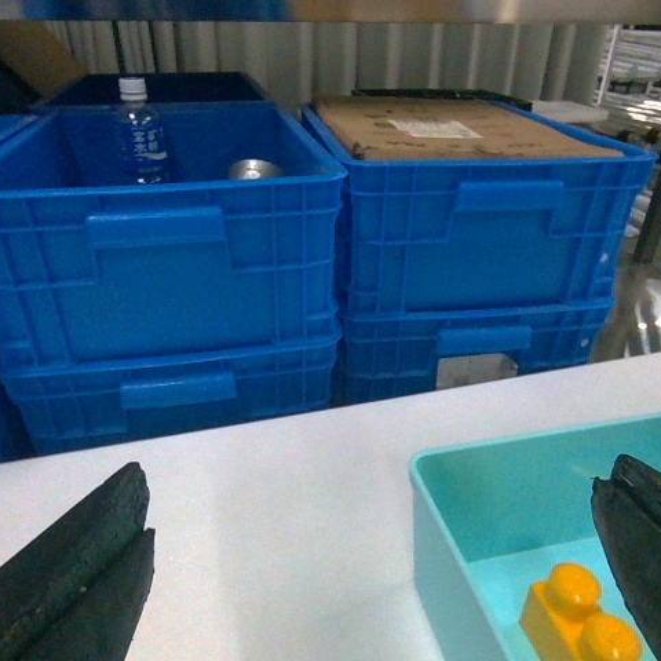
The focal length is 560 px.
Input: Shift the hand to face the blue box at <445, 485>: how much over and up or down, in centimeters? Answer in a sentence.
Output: Shift 6.2 cm right and 17.4 cm down.
